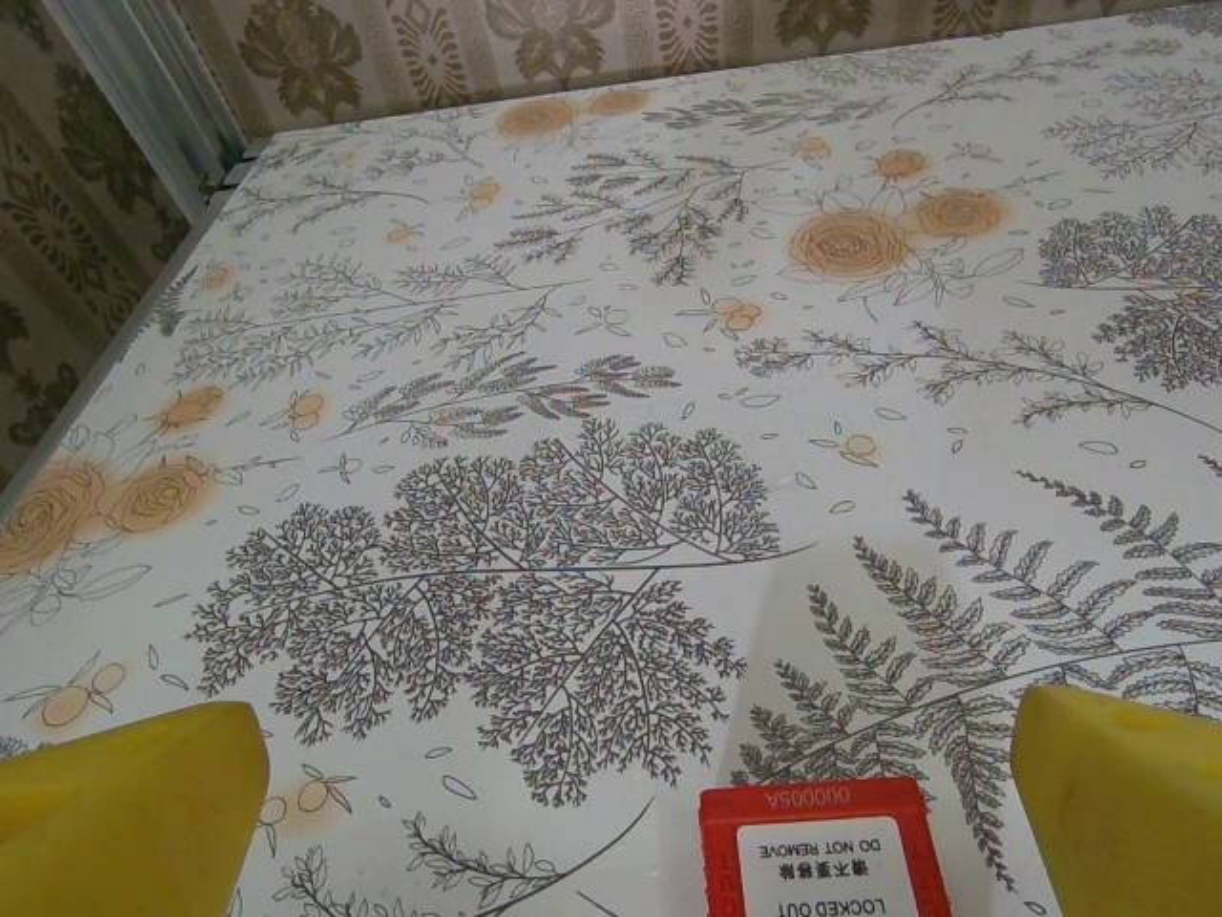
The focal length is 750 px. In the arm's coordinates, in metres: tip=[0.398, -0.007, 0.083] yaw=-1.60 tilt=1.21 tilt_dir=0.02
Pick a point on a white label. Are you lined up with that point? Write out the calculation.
White label: pixel (842, 868)
Where the gripper would land if lowered vertically: (679, 874)
Offset right in the image ~ 0.028 m
Offset up in the image ~ -0.005 m
Image right, in the arm's axes = (cos(yaw), sin(yaw)) = (cos(-1.60), sin(-1.60)) = (-0.029, -1.000)
Image up, in the arm's axes = (-sin(yaw), cos(yaw)) = (1.000, -0.029)
Move = offset right * image right + offset up * image up = 0.028 * (-0.029, -1.000) + (-0.005) * (1.000, -0.029) = (-0.006, -0.028) m
Goal = tip + move = (0.398, -0.007) + (-0.006, -0.028) = (0.392, -0.035) m
Length of the move = sqrt((-0.006)**2 + (-0.028)**2) = 0.029 m
Lined up (within 0.02 m)? 0.029 >= 0.02, so no
